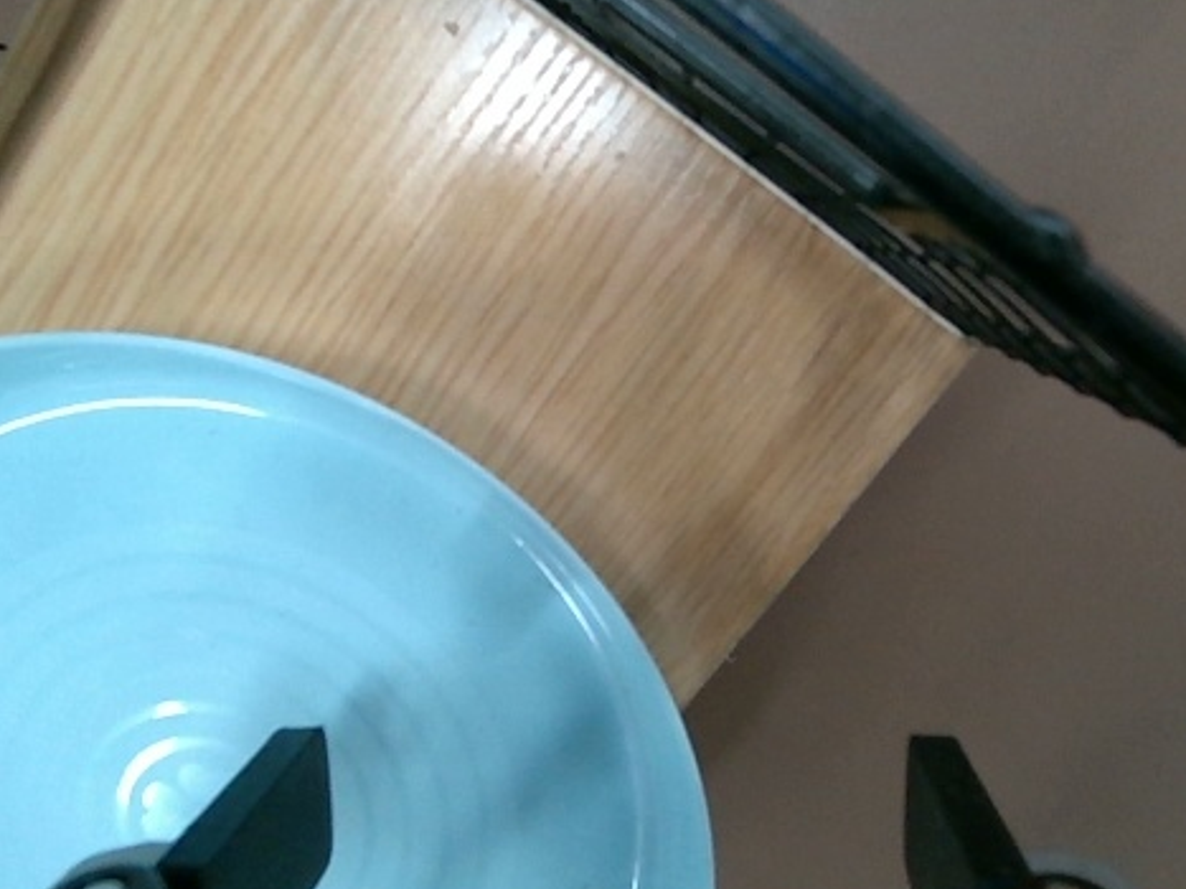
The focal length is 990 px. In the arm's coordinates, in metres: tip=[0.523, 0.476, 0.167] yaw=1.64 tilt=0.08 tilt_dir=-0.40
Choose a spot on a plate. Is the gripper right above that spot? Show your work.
Plate: at (227, 626)
Spot straight below the gripper: (628, 751)
Error right in the picture ≈ -0.069 m
Error up in the picture ≈ 0.022 m
Picture right, in the arm's axes = (cos(yaw), sin(yaw)) = (cos(1.64), sin(1.64)) = (-0.069, 0.998)
Picture up, in the arm's axes = (-sin(yaw), cos(yaw)) = (-0.998, -0.069)
Move = error right × picture right + error up × picture up = -0.069 × (-0.069, 0.998) + 0.022 × (-0.998, -0.069) = (-0.017, -0.070) m
Goal = tip + move = (0.523, 0.476) + (-0.017, -0.070) = (0.506, 0.406) m
Distance to move = √((-0.017)² + (-0.070)²) = 0.072 m
Lined up (within 0.02 m)? 0.072 ≥ 0.02, so no
